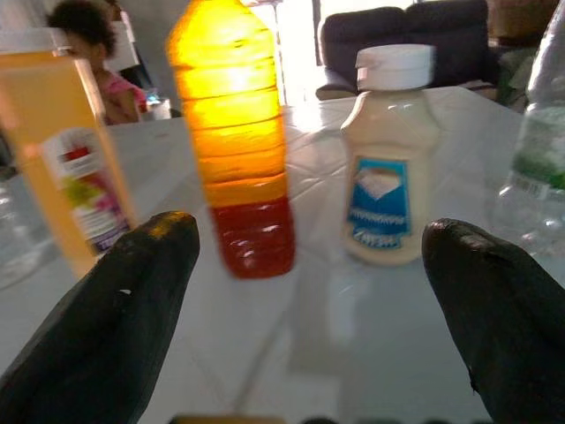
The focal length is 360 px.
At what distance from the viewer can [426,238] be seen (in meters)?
0.098

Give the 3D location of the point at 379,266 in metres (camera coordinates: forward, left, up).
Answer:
(0.245, -0.064, -0.037)

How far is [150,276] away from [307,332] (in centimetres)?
15.3

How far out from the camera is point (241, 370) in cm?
18.5

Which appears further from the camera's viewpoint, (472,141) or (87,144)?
(472,141)

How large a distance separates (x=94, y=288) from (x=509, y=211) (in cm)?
27.6

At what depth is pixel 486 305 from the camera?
71 mm

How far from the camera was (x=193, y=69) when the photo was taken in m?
0.191

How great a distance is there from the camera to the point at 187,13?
18.6cm

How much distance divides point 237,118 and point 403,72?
3.67 inches

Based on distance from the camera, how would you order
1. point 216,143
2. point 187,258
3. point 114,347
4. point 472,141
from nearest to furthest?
1. point 114,347
2. point 187,258
3. point 216,143
4. point 472,141

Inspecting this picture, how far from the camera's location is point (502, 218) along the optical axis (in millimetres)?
266

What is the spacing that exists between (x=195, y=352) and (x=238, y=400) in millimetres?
41

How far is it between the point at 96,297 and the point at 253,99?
0.534 feet

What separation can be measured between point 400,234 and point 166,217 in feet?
0.567

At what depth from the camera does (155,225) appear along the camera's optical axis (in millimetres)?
82

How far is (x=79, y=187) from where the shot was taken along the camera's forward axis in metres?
0.220

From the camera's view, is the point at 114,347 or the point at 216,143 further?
the point at 216,143

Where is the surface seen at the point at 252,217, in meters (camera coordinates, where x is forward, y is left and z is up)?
(0.229, 0.021, -0.004)

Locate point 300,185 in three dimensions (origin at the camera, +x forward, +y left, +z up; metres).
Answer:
(0.382, -0.016, 0.028)

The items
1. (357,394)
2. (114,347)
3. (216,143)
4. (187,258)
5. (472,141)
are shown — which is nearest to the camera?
(114,347)

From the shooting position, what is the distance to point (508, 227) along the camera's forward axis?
262mm

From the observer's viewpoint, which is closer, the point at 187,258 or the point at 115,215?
the point at 187,258
